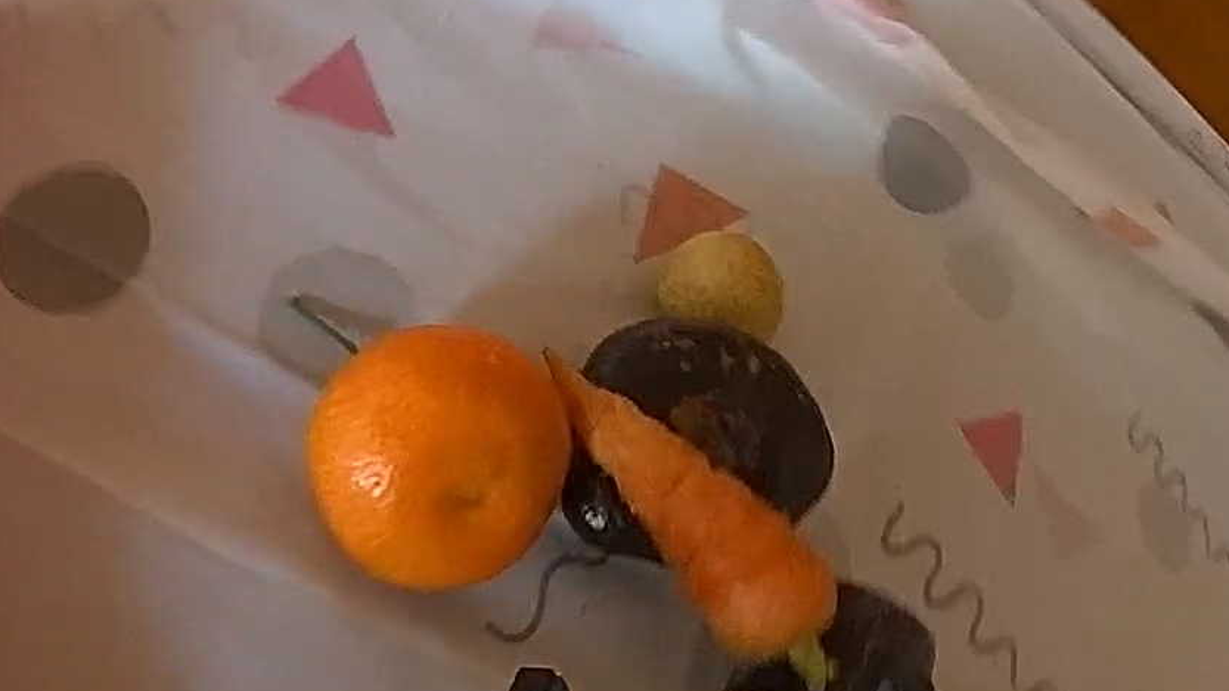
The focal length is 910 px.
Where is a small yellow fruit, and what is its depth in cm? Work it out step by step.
Location: (723, 275)
Edges: (663, 264), (783, 294)
Size in the image = sqrt((783 - 663)^2 + (294 - 264)^2) = 124 px
Physical size ≈ 2.6 cm
Distance from the camera = focal length * physical size / size in the image = 910 * 2.6 / 124 = 19.1 cm
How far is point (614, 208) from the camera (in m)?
0.20
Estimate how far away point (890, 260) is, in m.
0.24
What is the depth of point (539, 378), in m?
0.14
